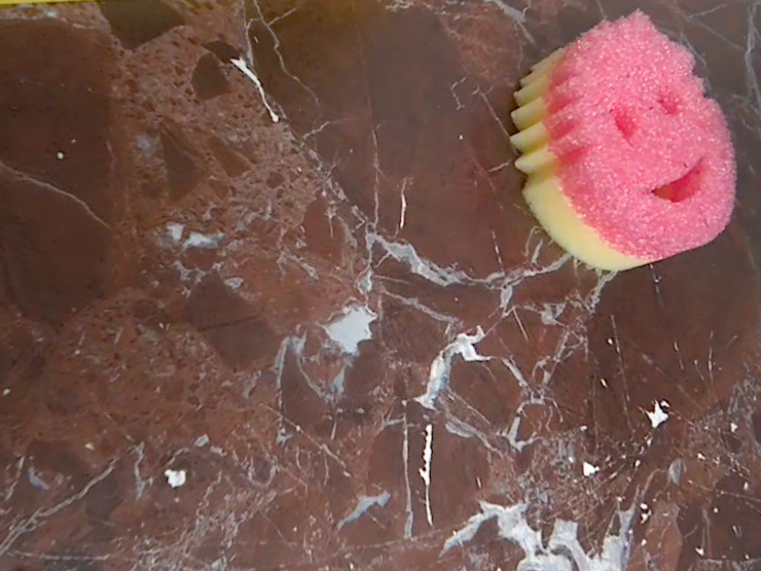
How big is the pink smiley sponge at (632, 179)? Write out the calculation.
True span ≈ 9.5 cm
Endpoints: (581, 36), (661, 260)
Span in the image = √((661 − 581)² + (260 − 36)²) = 238 px
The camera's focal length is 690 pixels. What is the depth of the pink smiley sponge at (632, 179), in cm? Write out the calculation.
Depth = focal length × true span / span in the image = 690 × 9.5 / 238 = 27.5 cm
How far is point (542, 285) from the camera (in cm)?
30.0
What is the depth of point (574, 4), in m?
0.362
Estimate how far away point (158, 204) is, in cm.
23.1
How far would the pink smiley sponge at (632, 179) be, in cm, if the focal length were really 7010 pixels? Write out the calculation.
Depth = focal length × true span / span in the image = 7010 × 9.5 / 238 = 279.8 cm
